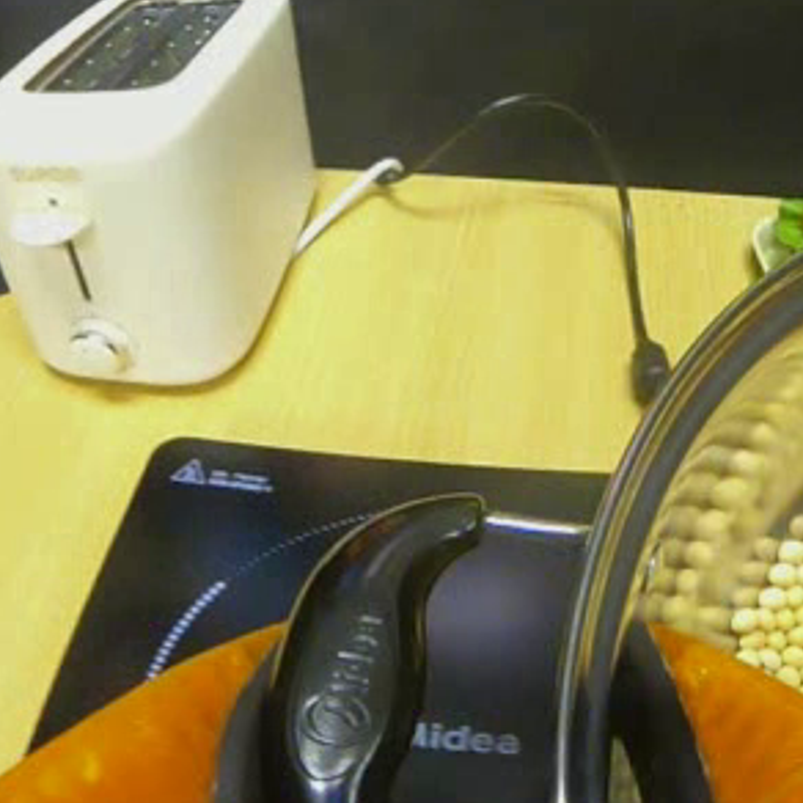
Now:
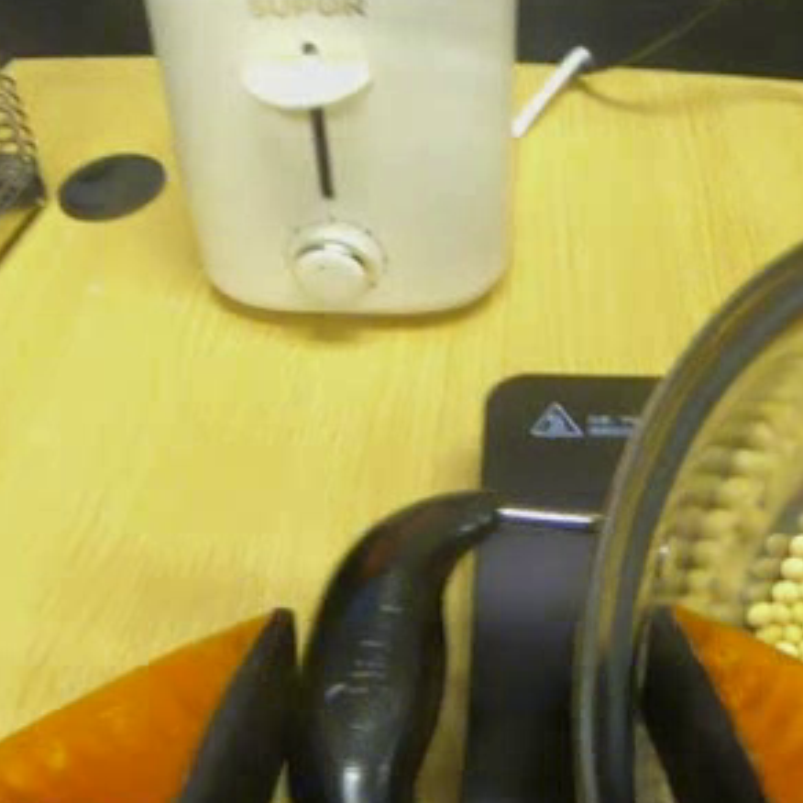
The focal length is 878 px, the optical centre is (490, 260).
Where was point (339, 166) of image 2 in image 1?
[92, 279]
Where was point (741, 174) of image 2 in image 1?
[498, 276]
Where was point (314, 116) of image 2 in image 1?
[66, 247]
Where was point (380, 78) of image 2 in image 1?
[99, 223]
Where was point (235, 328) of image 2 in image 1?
[55, 387]
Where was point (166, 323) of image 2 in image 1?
[10, 380]
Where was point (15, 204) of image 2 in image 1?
out of view
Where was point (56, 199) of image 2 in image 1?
out of view
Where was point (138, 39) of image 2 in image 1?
hidden
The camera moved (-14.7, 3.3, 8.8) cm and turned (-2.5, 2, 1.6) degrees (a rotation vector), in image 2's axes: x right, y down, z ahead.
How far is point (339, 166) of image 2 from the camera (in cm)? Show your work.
Same point in image 1: (92, 279)
Lens distortion: too large to triangulate
Estimated depth ~ 28.3 cm
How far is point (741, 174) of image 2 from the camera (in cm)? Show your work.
Same point in image 1: (498, 276)
Lens distortion: too large to triangulate
Estimated depth ~ 43.7 cm
